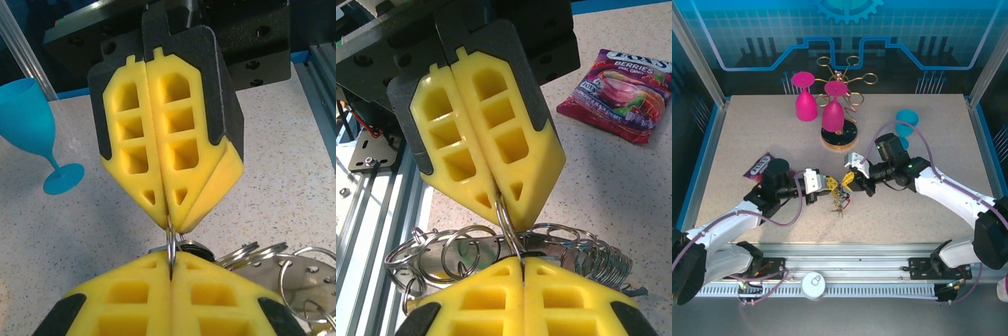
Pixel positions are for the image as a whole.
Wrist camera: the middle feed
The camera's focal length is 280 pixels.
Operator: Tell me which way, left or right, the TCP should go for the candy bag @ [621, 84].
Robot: right
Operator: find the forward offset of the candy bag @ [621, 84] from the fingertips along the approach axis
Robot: about 12.3 inches
